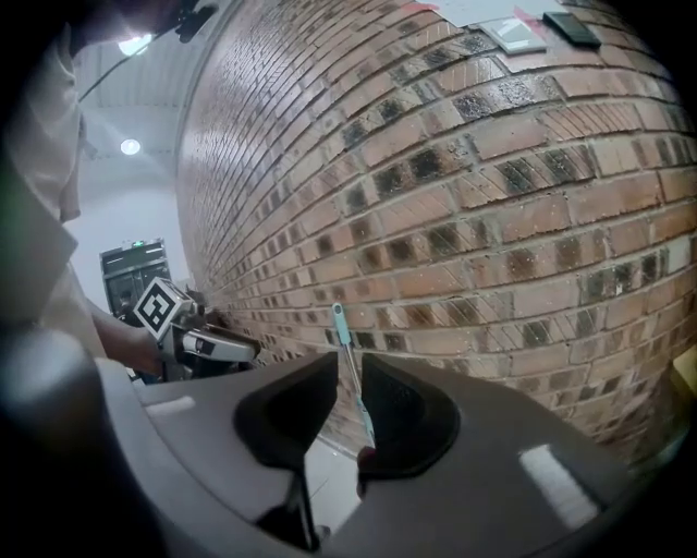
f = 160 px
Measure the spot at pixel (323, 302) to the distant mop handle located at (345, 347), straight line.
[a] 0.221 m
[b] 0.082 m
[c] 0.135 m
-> c
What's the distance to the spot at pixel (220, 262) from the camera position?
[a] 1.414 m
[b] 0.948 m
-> b
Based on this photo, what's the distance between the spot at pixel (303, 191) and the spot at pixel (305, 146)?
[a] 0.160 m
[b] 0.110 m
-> b
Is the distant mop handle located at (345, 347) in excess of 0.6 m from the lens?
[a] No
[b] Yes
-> a
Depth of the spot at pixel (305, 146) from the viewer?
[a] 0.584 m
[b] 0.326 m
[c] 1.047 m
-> b
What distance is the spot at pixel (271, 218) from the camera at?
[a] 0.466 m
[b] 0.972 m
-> a
